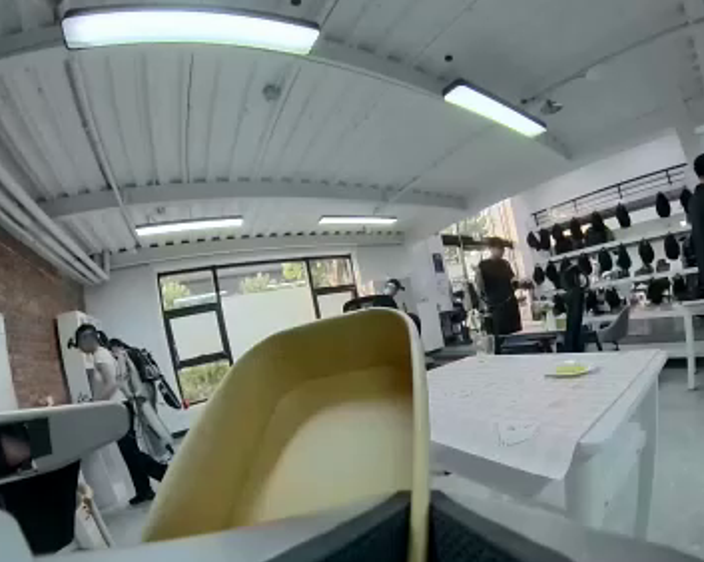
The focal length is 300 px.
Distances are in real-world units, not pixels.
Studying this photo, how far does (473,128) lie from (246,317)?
457.7 centimetres

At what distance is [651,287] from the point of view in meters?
2.158

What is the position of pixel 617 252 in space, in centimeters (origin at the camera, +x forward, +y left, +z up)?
(253.9, -284.1, 45.2)

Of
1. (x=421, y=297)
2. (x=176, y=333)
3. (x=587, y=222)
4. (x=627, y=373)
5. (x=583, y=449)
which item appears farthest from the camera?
(x=421, y=297)

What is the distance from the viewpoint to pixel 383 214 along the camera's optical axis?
5.160m

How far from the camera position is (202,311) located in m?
5.155

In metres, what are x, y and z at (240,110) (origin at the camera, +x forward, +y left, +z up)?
(2.456, 0.962, 1.437)

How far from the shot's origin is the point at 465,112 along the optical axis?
2823 millimetres

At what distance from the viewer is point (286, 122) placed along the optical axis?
2733mm

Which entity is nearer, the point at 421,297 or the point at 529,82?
the point at 529,82

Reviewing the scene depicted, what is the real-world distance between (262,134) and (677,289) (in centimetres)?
431.9

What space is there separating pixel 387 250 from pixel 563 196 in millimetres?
3418

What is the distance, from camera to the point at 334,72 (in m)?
2.216

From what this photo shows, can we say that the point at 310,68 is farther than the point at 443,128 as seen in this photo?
No

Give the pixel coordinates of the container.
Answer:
[298, 441]

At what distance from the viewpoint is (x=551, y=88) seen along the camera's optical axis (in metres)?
2.327

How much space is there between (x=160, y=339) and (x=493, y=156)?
5.732 m

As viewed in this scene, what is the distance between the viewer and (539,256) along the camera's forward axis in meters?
3.539
